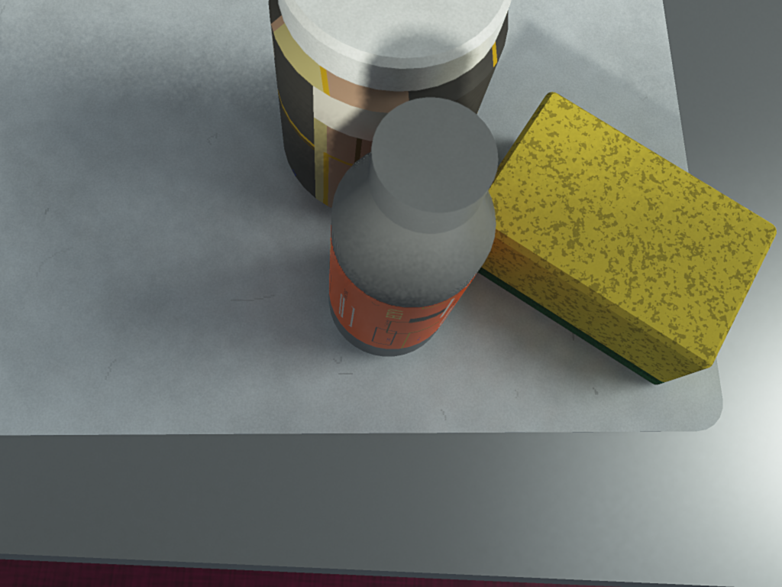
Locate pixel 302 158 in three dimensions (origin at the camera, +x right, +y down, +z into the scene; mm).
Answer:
(-34, -51, 258)

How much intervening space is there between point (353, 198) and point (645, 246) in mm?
125

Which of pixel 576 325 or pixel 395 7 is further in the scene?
pixel 576 325

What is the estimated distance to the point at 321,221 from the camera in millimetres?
285

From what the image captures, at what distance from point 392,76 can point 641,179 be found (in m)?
0.117

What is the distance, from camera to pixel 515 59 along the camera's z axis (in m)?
0.317

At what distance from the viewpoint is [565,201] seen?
9.96 inches

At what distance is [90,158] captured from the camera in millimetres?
283

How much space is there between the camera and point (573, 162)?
25.8 cm

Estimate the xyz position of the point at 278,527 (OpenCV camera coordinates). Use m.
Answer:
(-0.041, 0.086, 0.250)

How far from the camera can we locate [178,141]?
0.289m

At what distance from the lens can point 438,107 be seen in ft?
0.537

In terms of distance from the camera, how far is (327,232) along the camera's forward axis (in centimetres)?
28.4

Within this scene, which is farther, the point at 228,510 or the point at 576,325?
the point at 576,325

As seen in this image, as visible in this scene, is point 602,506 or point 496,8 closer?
point 496,8

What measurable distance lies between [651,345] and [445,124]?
133mm

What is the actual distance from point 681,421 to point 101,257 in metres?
0.241
